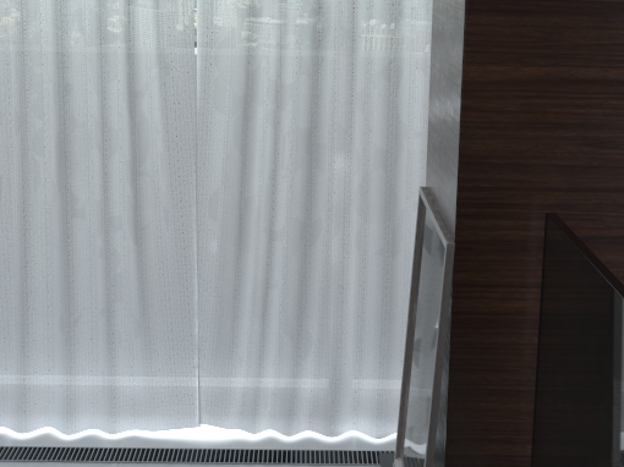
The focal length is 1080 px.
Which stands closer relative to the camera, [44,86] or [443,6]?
[443,6]

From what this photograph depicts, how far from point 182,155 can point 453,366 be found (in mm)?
1829

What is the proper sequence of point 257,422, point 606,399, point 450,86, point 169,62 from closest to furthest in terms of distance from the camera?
point 606,399 < point 450,86 < point 169,62 < point 257,422

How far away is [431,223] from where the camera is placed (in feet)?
7.78

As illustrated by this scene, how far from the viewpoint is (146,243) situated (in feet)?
12.4

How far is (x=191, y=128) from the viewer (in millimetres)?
3698

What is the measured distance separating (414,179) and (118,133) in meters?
1.04

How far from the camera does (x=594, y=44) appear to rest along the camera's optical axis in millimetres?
1967

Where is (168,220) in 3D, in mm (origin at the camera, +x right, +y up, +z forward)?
(-503, 47, 3794)

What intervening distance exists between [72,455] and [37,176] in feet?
3.21

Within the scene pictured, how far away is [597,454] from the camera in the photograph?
1.62 metres

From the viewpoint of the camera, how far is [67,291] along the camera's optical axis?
3810mm

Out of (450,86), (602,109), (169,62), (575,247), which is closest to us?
(575,247)

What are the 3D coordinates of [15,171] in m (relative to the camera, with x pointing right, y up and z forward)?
(-1.03, 0.22, 3.75)

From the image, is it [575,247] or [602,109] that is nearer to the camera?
[575,247]

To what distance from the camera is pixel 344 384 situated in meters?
3.94

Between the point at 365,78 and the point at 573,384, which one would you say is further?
the point at 365,78

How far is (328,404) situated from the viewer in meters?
3.95

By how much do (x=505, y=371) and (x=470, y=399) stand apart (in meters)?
0.09

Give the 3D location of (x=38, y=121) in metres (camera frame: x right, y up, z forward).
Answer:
(-0.94, 0.39, 3.72)

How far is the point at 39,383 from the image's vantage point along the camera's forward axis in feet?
13.0

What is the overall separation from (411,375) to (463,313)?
49 centimetres

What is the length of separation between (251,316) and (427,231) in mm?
1584
